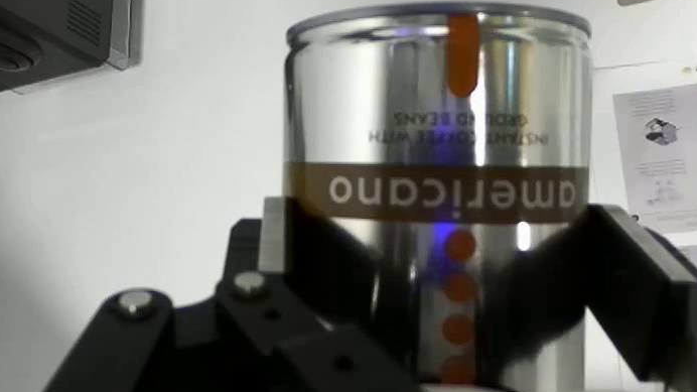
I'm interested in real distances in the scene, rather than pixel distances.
The distance of the point at column 41, row 383 from the point at column 215, row 202 is about 11.2 inches.
The point at column 215, row 202 appears at a camera distance of 27.4 inches.
The range from the camera to the point at column 21, row 75 is 26.3 inches.
The distance between the lens and the point at column 241, row 141 is 27.5 inches.
